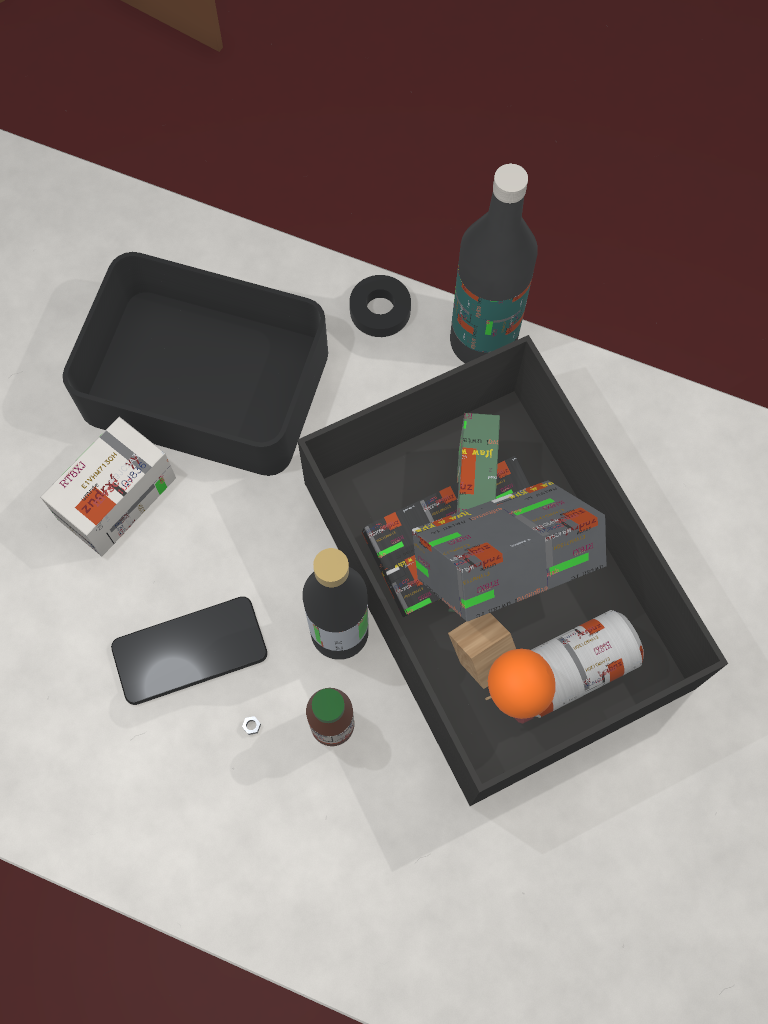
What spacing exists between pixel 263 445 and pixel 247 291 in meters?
0.188

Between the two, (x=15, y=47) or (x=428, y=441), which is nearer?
(x=428, y=441)

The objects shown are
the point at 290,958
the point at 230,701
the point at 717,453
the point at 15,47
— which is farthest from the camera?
the point at 15,47

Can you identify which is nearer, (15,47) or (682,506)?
(682,506)

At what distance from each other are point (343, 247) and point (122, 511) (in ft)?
4.067

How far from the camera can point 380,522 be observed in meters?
1.199

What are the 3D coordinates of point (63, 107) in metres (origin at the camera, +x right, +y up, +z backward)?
(-0.660, 0.833, -2.436)

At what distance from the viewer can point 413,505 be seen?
3.955 feet

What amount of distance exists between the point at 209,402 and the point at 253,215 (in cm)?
114.7

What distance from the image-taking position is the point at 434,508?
1207 millimetres

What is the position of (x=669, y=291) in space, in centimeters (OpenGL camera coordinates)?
(55.4, 42.8, -229.4)

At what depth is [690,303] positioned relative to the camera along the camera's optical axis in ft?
7.498

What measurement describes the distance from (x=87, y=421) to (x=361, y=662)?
0.401 m

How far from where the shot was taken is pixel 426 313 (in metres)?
1.347

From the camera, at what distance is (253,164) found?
239.1 centimetres

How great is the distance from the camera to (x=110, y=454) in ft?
3.971

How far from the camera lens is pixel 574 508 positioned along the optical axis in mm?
1129
